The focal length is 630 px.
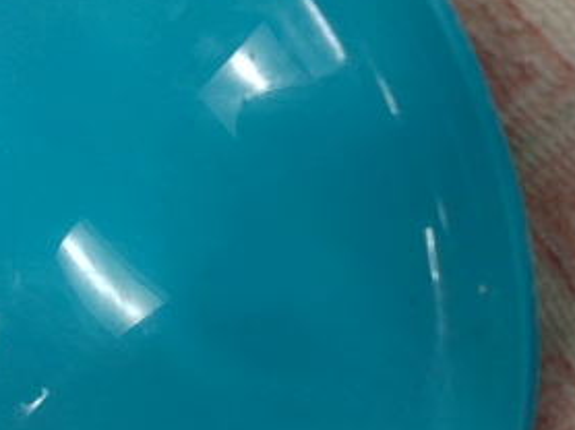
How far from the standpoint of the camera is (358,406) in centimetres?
8.9

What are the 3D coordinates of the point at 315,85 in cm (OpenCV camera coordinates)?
(0.4, -1.6, 8.0)

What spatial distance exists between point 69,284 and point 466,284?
6.4 centimetres

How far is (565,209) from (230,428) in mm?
59

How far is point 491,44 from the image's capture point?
7.1 cm

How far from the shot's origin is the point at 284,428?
9.5cm

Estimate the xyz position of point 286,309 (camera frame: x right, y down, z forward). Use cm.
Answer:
(0.0, 1.3, 8.9)

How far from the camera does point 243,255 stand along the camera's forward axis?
90mm

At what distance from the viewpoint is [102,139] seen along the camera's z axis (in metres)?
0.094

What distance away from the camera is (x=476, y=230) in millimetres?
73

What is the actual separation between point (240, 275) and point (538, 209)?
41 mm

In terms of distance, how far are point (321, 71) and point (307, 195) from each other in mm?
16

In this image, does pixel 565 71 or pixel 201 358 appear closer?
pixel 565 71

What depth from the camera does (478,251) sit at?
0.074 m

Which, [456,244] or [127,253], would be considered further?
[127,253]

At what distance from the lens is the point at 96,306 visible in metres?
0.103

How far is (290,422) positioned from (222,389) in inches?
0.47

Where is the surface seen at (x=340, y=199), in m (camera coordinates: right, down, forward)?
(0.007, -0.002, 0.082)

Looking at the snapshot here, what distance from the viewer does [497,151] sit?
0.223ft
